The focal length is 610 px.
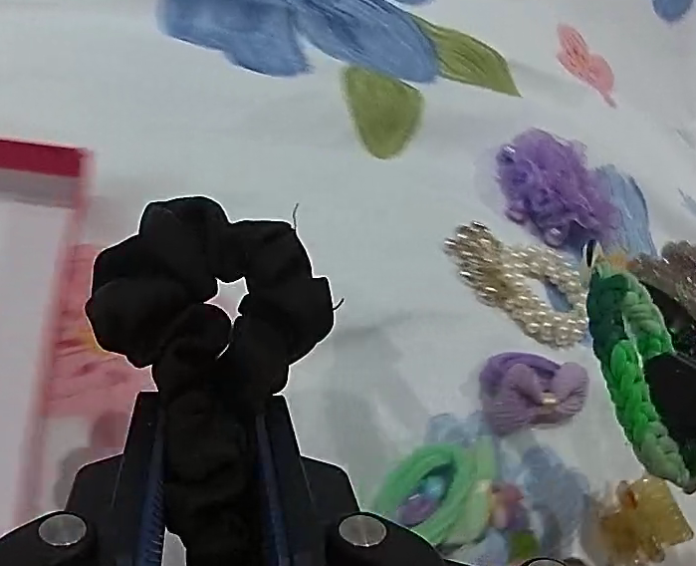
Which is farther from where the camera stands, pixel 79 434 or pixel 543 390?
pixel 543 390

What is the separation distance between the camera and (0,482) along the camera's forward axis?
0.155m

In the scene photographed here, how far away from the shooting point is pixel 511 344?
0.905 feet

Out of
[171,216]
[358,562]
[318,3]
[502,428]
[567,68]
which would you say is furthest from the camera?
[567,68]

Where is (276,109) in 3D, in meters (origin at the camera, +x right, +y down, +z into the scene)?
(-0.033, -0.083, 0.285)

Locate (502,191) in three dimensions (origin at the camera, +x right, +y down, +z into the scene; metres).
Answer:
(0.090, -0.051, 0.344)

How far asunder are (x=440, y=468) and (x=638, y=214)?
0.284 m

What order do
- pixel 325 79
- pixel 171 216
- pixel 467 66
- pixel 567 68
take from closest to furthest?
1. pixel 171 216
2. pixel 325 79
3. pixel 467 66
4. pixel 567 68

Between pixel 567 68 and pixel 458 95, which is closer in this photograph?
pixel 458 95

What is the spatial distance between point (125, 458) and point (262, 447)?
0.076 ft

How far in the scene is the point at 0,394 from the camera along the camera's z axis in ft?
0.558

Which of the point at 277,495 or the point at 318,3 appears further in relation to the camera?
the point at 318,3

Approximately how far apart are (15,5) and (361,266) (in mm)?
210

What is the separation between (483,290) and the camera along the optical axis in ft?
0.932

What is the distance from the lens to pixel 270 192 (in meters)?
0.259

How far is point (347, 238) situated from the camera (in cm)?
26.6

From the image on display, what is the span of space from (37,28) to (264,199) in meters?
0.139

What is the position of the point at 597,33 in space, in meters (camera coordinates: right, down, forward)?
(0.253, -0.231, 0.527)

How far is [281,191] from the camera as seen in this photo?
10.31 inches

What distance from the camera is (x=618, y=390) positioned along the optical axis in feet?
0.622

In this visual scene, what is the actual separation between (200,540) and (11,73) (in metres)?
0.224

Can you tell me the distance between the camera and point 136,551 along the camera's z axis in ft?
0.246

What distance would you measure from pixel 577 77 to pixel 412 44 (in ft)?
0.621
